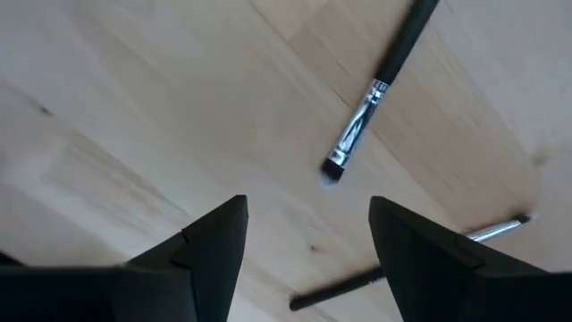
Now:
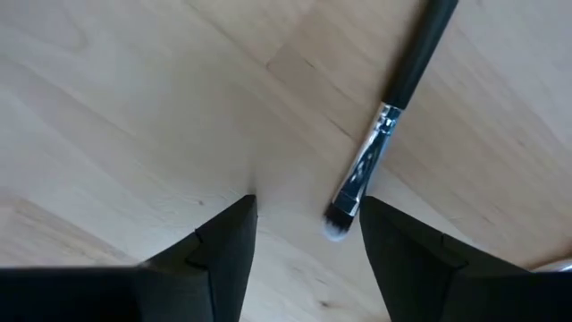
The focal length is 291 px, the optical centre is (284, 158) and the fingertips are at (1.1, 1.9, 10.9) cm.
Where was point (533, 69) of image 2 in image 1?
[488, 65]
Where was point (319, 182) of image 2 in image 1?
[317, 139]
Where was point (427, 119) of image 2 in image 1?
[407, 98]
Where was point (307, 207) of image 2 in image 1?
[306, 161]
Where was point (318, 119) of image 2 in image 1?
[323, 88]
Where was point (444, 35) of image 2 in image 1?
[424, 31]
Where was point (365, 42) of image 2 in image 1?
[365, 31]
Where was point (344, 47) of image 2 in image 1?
[349, 33]
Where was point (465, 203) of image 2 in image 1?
[431, 169]
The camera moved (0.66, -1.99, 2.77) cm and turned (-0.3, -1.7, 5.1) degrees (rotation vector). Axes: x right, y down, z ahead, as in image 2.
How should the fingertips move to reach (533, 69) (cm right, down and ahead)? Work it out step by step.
Match in image 1: (488, 65)
Lens distortion: small
Corrected for the turn = (488, 65) rotated by (0.3, 1.7, -5.1) degrees = (492, 43)
Shift in x = 492 − 533 = -41 px
Pixels from centre = 492 − 284 = 208 px
Depth = (focal length × move right − pixels from centre × move ahead) / shift = (291 × 0.66 − 208 × 2.77) / (-41) = (192.06 − 576.16) / (-41) = -384.1 / (-41) = 9.4 cm
Right of the camera = (x − centre x) × depth / focal length = (533 − 284) × 9.4 / 291 = 8.0 cm
Down from the camera = (y − centre y) × depth / focal length = (69 − 158) × 9.4 / 291 = -2.9 cm
Offset = (right, down, depth) − fingertips = (8.0, -2.9, 9.4) − (1.1, 1.9, 10.9) = (6.9, -4.8, -1.5) cm
Between the fingers? no
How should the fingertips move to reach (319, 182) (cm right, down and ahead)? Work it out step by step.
Match in image 1: (317, 139)
Lens distortion: small
Corrected for the turn = (317, 139) rotated by (0.3, 1.7, -5.1) degrees = (324, 134)
Shift in y = 134 − 182 = -48 px
Pixels from centre = 134 − 158 = -24 px
Depth = (focal length × move down − pixels from centre × move ahead) / shift = (291 × (-1.99) − (-24) × 2.77) / (-48) = (-579.09 − (-66.48)) / (-48) = -512.61 / (-48) = 10.7 cm
Right of the camera = (x − centre x) × depth / focal length = (319 − 284) × 10.7 / 291 = 1.3 cm
Down from the camera = (y − centre y) × depth / focal length = (182 − 158) × 10.7 / 291 = 0.9 cm
Offset = (right, down, depth) − fingertips = (1.3, 0.9, 10.7) − (1.1, 1.9, 10.9) = (0.2, -1.0, -0.2) cm
Between the fingers? maybe
